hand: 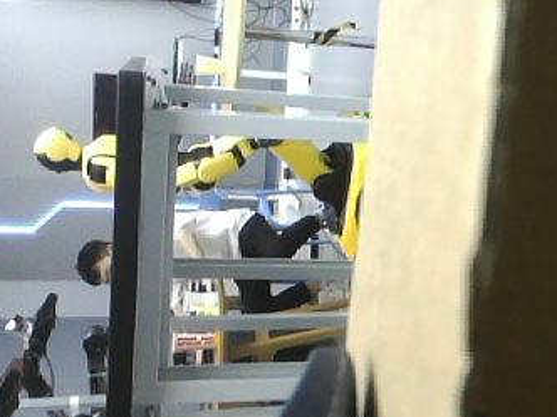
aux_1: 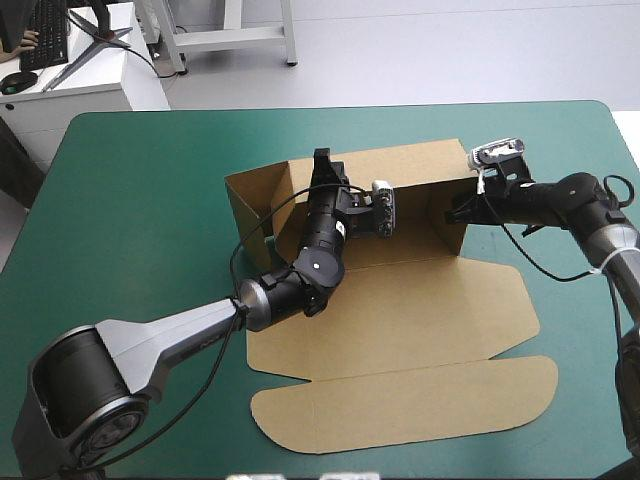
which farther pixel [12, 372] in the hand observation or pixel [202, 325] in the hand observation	Pixel [202, 325] in the hand observation
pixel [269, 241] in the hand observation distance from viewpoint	3.42 metres
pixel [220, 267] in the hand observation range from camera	2.69 metres
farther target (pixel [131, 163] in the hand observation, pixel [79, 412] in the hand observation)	Pixel [79, 412] in the hand observation
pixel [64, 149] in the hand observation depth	3.36 metres
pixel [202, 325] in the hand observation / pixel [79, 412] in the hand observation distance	0.42 metres
